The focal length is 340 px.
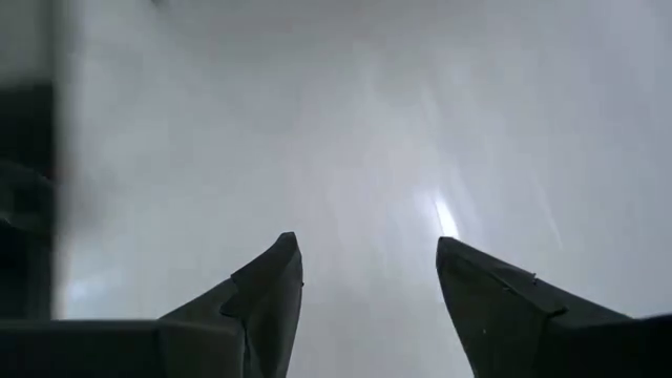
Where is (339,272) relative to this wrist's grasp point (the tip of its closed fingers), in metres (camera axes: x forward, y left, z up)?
(0.157, 0.011, -0.045)

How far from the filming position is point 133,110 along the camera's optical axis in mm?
329

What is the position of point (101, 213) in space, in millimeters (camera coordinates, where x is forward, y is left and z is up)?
(298, 211, -20)

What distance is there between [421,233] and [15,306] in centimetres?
32.5

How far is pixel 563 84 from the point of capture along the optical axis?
0.980 ft

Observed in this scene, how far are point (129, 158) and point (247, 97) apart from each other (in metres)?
0.122

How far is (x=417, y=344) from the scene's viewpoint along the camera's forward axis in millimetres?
245

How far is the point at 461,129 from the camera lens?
294 mm

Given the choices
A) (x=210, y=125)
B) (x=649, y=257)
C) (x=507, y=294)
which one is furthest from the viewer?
(x=210, y=125)

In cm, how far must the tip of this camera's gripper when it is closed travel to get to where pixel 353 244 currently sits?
16.4

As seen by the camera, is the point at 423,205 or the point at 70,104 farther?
the point at 70,104

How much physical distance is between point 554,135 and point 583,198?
5.7 cm

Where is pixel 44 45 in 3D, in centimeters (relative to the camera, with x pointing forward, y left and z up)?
(36.7, 32.2, 15.9)

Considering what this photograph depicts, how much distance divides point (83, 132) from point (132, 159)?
65mm

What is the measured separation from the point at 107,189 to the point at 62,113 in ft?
0.347

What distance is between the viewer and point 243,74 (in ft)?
1.088

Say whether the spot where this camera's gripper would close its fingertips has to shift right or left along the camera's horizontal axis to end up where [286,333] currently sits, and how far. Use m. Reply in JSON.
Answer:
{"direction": "left", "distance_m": 0.024}

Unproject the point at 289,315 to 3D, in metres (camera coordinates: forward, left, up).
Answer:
(0.089, 0.013, -0.032)

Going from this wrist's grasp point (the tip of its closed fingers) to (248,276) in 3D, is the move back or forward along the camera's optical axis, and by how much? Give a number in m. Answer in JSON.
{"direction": "back", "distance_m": 0.034}

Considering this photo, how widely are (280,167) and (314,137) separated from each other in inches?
1.59

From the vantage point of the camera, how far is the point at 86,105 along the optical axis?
1.104 feet

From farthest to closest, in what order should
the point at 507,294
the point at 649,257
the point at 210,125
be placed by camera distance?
the point at 210,125 > the point at 649,257 > the point at 507,294

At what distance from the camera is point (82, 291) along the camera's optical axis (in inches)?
10.96

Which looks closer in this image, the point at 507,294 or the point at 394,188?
the point at 507,294

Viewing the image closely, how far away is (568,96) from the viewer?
29.5 centimetres

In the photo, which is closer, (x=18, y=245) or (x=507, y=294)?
(x=507, y=294)

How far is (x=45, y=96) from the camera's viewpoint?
1.130ft
